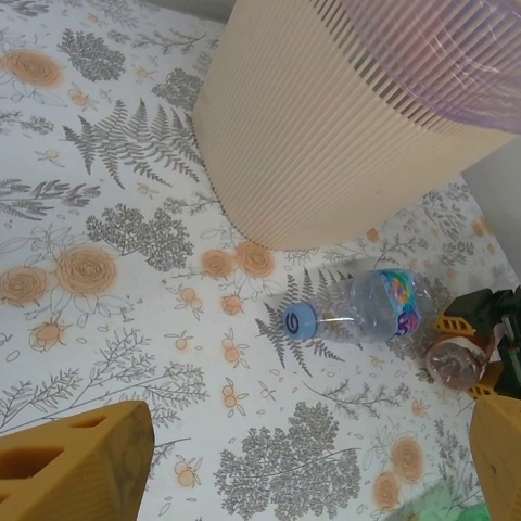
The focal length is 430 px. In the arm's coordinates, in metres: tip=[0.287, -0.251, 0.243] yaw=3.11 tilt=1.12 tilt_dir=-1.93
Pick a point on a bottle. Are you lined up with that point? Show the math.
Bottle: pixel (383, 304)
Going straight down, the gripper lands at: (104, 495)
Offset right in the picture ≈ 0.207 m
Offset up in the picture ≈ 0.166 m
Picture right, in the arm's axes = (cos(yaw), sin(yaw)) = (cos(3.11), sin(3.11)) = (-1.000, 0.032)
Picture up, in the arm's axes = (-sin(yaw), cos(yaw)) = (-0.032, -1.000)
Move = offset right × picture right + offset up × picture up = 0.207 × (-1.000, 0.032) + 0.166 × (-0.032, -1.000) = (-0.212, -0.159) m
New position = tip + move = (0.287, -0.251) + (-0.212, -0.159) = (0.075, -0.410) m
Distance to move = √((-0.212)² + (-0.159)²) = 0.265 m
Lined up (within 0.02 m)? 0.265 ≥ 0.02, so no
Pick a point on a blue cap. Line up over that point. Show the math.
Blue cap: pixel (301, 319)
Going straight down, the gripper lands at: (104, 495)
Offset right in the picture ≈ 0.120 m
Offset up in the picture ≈ 0.133 m
Picture right, in the arm's axes = (cos(yaw), sin(yaw)) = (cos(3.11), sin(3.11)) = (-1.000, 0.032)
Picture up, in the arm's axes = (-sin(yaw), cos(yaw)) = (-0.032, -1.000)
Move = offset right × picture right + offset up × picture up = 0.120 × (-1.000, 0.032) + 0.133 × (-0.032, -1.000) = (-0.124, -0.129) m
New position = tip + move = (0.287, -0.251) + (-0.124, -0.129) = (0.163, -0.380) m
Distance to move = √((-0.124)² + (-0.129)²) = 0.179 m
Lined up already (within 0.02 m)? 0.179 ≥ 0.02, so no
